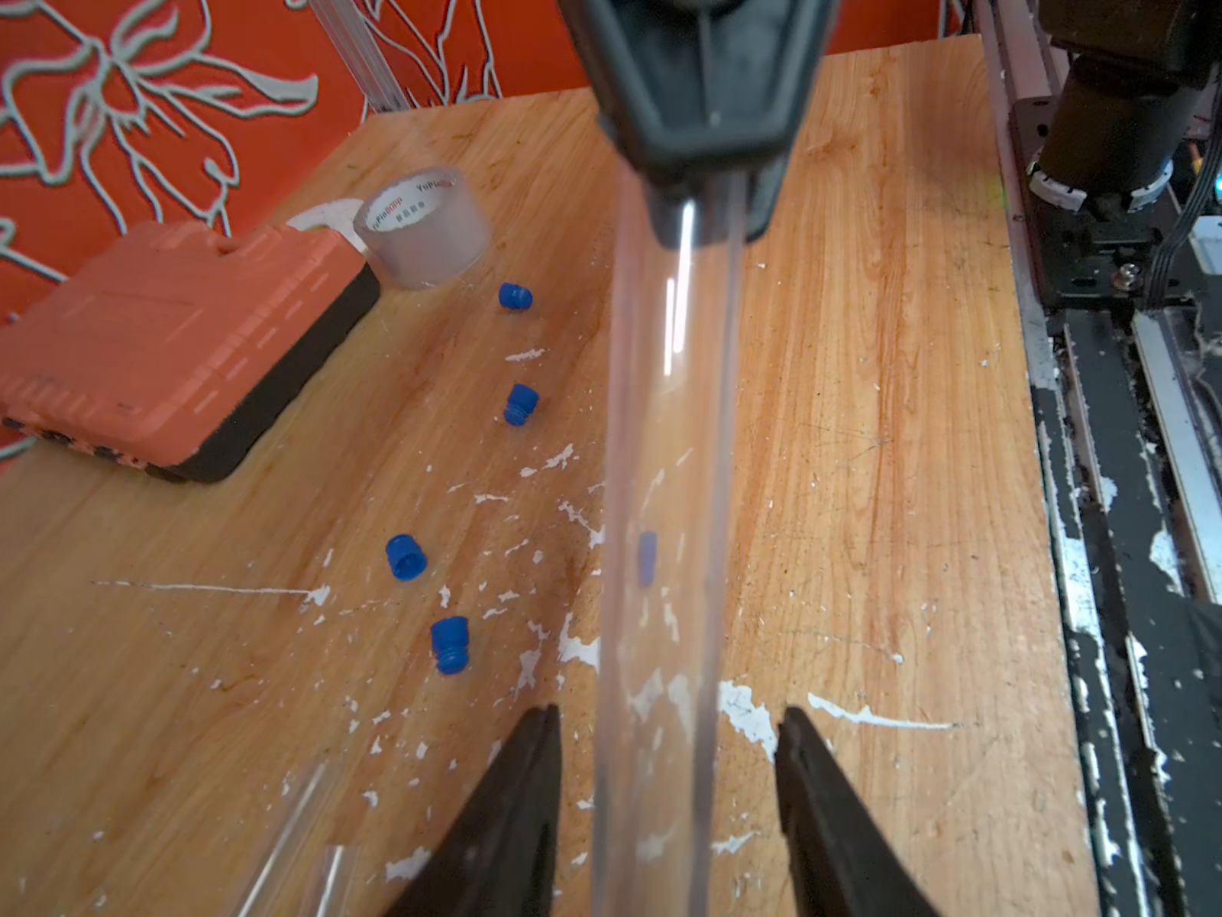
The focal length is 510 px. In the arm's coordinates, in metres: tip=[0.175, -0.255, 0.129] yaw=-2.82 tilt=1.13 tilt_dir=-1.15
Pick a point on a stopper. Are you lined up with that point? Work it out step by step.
Stopper: pixel (449, 643)
Going straight down, the gripper lands at: (742, 795)
Gap right in the image ≈ -0.126 m
Gap up in the image ≈ 0.056 m
Image right, in the arm's axes = (cos(yaw), sin(yaw)) = (cos(-2.82), sin(-2.82)) = (-0.949, -0.316)
Image up, in the arm's axes = (-sin(yaw), cos(yaw)) = (0.316, -0.949)
Move = gap right × image right + gap up × image up = -0.126 × (-0.949, -0.316) + 0.056 × (0.316, -0.949) = (0.137, -0.013) m
New position = tip + move = (0.175, -0.255) + (0.137, -0.013) = (0.312, -0.268) m
Distance to move = √(0.137² + (-0.013)²) = 0.138 m
Lined up (within 0.02 m)? 0.138 ≥ 0.02, so no
